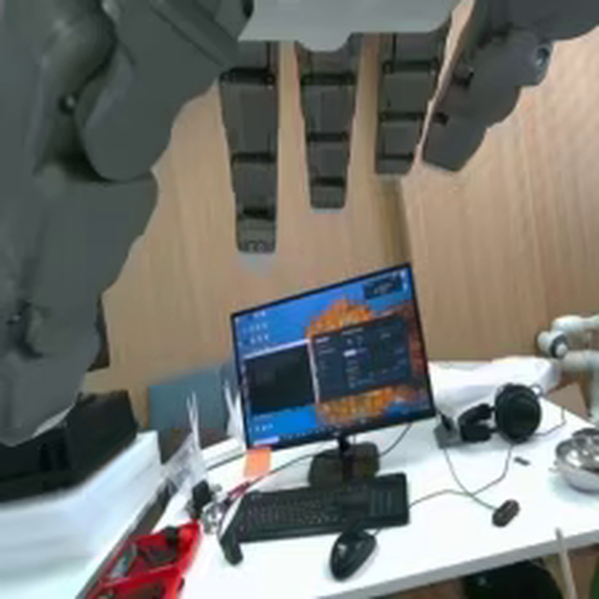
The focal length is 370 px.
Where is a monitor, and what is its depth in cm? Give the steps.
Location: (348, 359)
Opposite edges: (240, 374), (424, 342)
Apparent size = sqrt((424 - 240)^2 + (374 - 342)^2) = 187 px
Actual size: about 54.7 cm
Distance = focal length * actual size / apparent size = 370 * 54.7 / 187 = 108.2 cm
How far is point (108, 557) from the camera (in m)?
0.98
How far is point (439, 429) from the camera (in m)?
1.12
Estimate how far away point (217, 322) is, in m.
2.84
